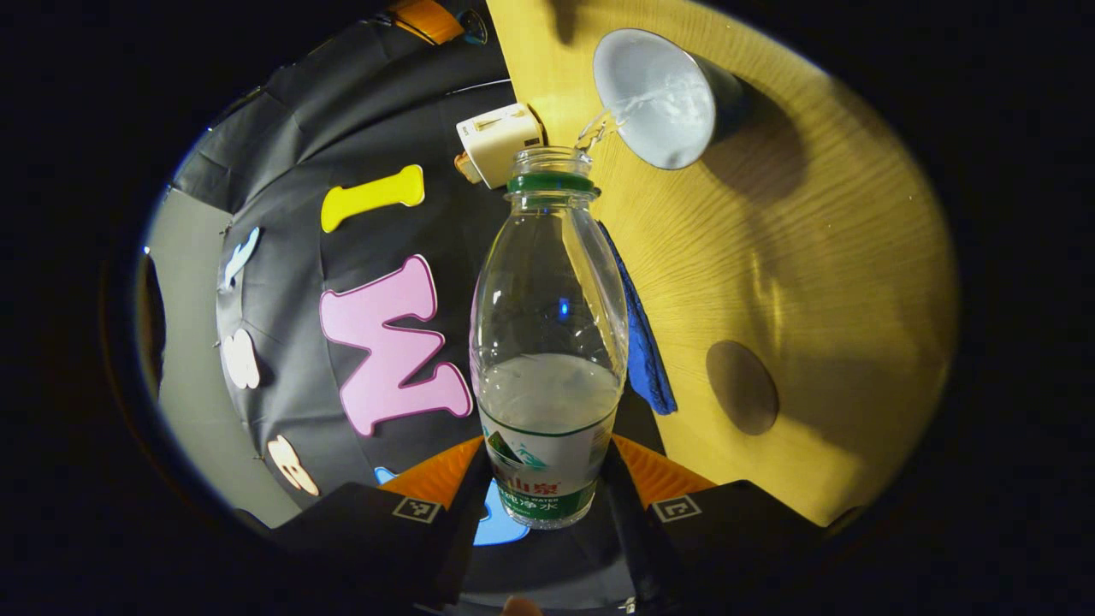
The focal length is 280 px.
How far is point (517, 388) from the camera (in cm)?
8.8
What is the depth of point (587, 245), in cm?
8.6
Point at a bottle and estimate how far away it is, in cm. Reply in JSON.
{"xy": [549, 309], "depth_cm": 8.4}
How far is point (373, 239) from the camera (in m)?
0.510
